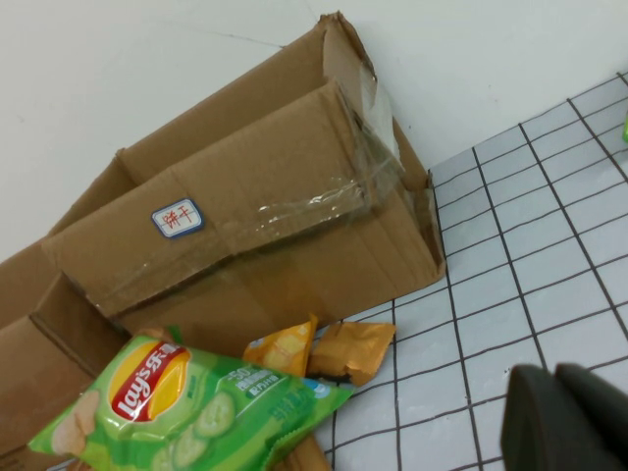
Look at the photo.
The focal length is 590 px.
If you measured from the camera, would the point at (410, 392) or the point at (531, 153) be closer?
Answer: Should be the point at (410, 392).
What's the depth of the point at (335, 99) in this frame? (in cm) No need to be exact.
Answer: Close to 38 cm.
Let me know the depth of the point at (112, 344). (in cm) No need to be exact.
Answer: Its depth is about 52 cm.
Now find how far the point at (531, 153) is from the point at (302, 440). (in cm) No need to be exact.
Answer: approx 33 cm
